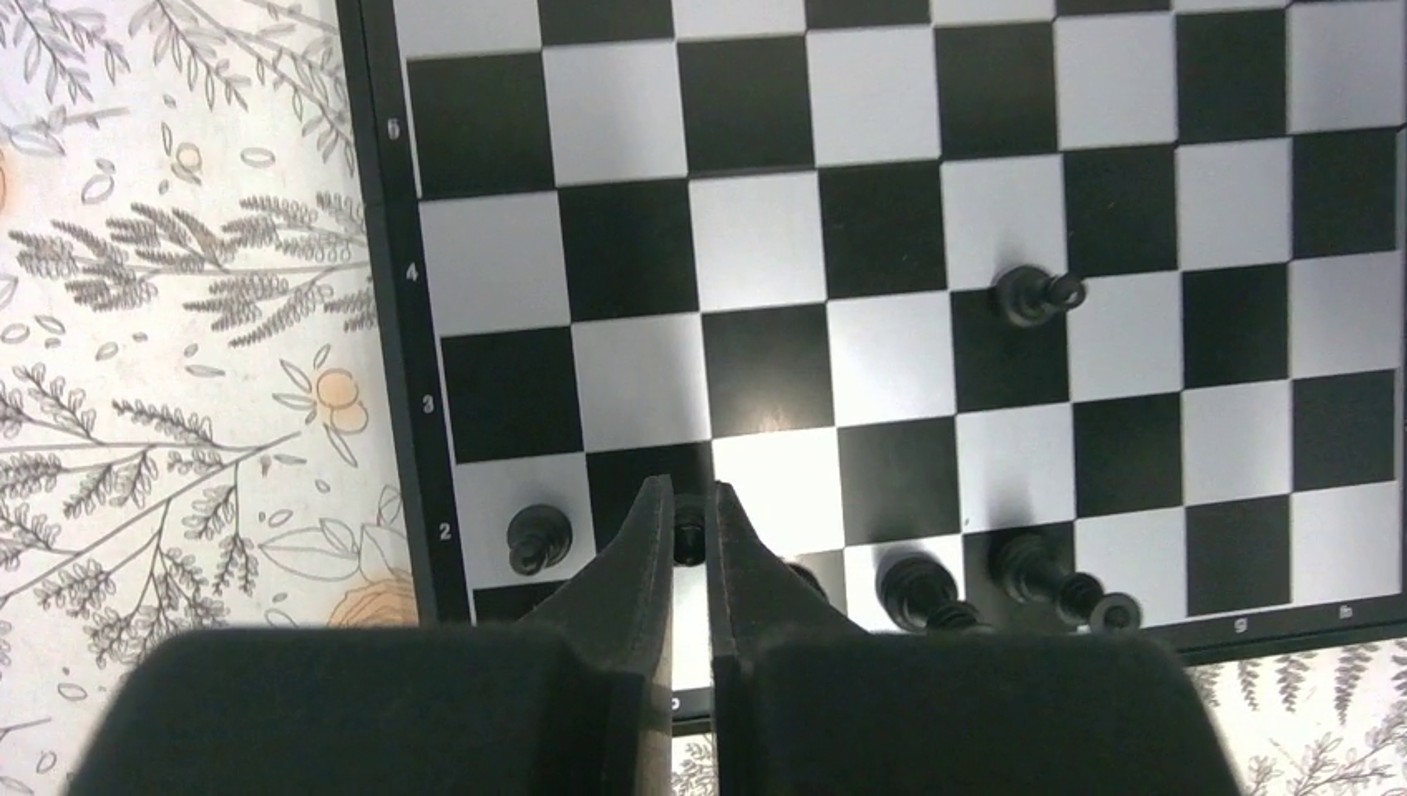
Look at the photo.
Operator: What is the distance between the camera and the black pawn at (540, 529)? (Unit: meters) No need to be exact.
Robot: about 0.17 m
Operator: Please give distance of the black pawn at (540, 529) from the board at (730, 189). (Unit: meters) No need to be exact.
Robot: about 0.09 m
